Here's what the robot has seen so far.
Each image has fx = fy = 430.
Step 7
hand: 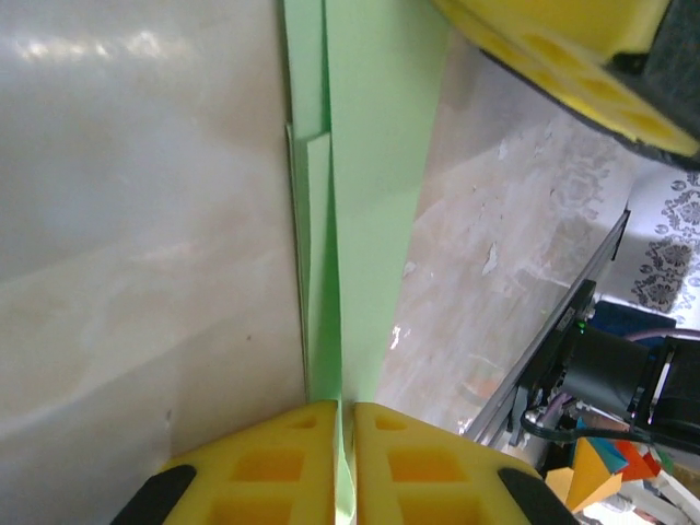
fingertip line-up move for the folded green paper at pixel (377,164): Right by 1 cm / up by 5 cm.
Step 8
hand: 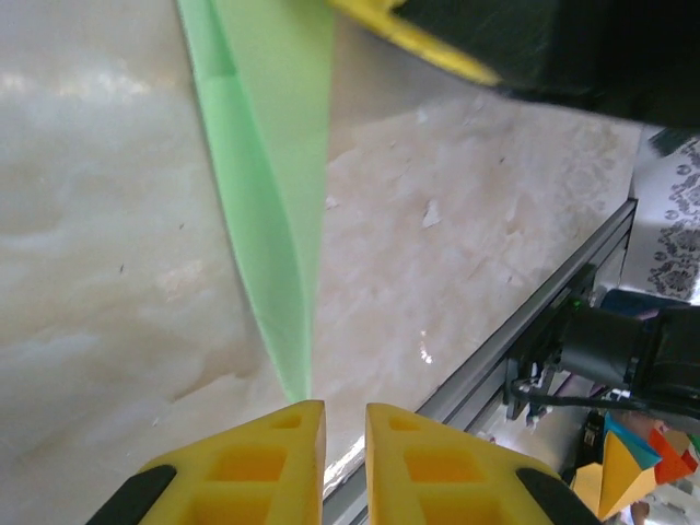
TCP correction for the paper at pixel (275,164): Left by 2 cm / up by 5 cm.
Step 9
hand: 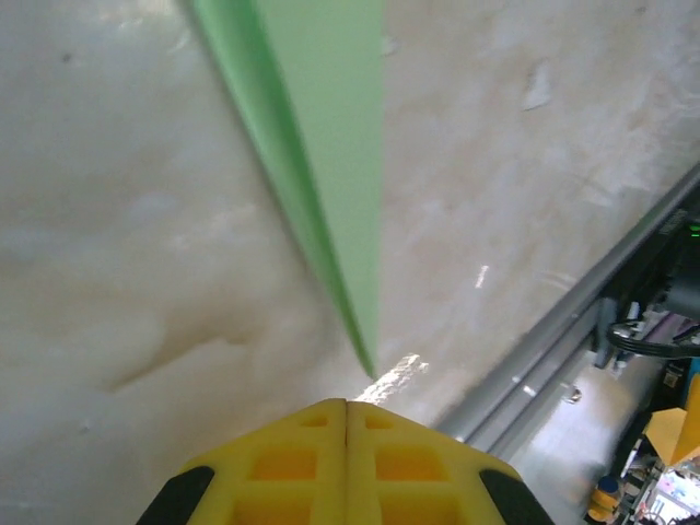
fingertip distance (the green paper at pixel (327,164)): 6 cm.
